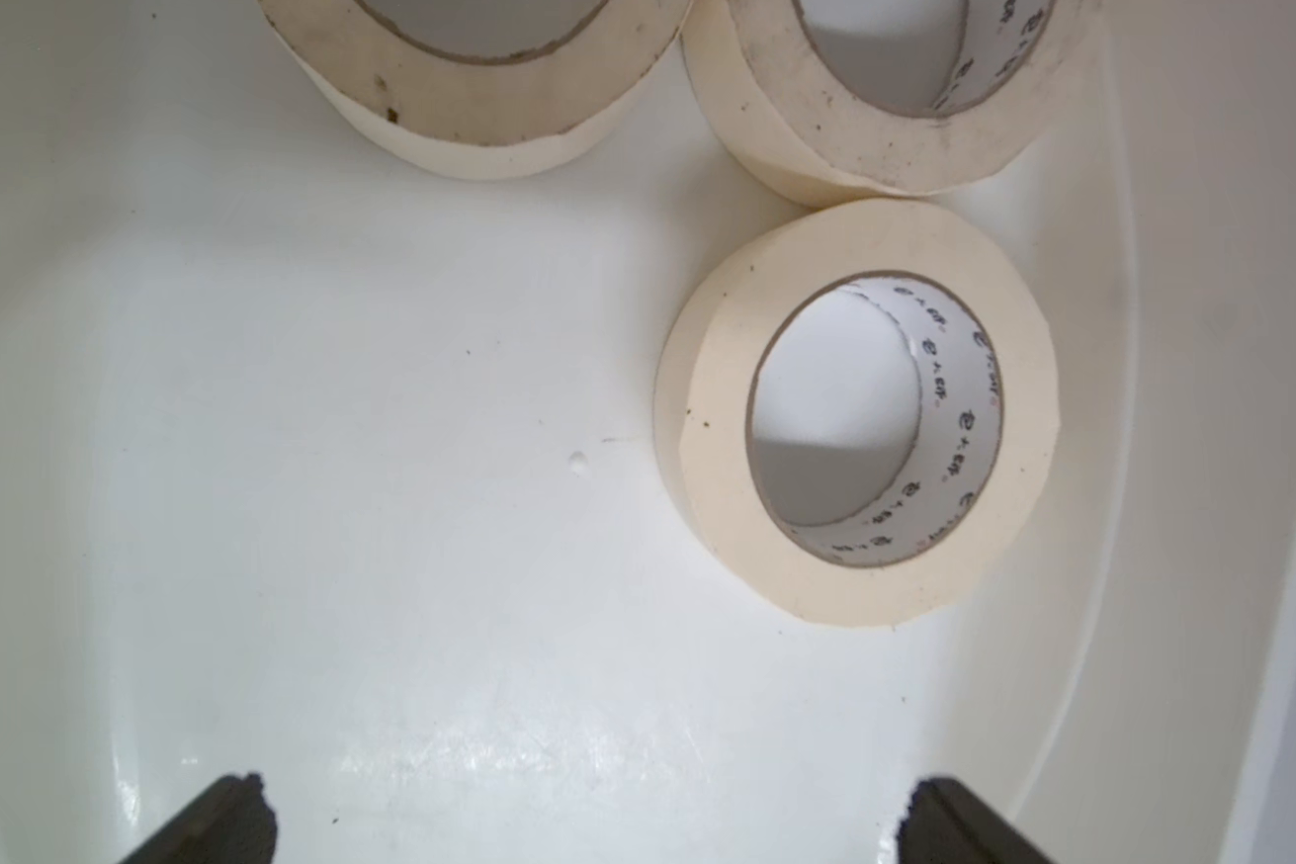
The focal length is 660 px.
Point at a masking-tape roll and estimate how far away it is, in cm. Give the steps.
Location: (899, 560)
Opposite edges: (725, 563), (999, 248)
Span in pixels = √((999 − 725)² + (563 − 248)²) = 417 px
Actual span ≈ 11.6 cm
Depth = focal length × actual span / span in pixels = 660 × 11.6 / 417 = 18.4 cm
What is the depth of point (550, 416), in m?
0.21
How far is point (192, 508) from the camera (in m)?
0.20
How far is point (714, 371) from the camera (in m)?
0.18
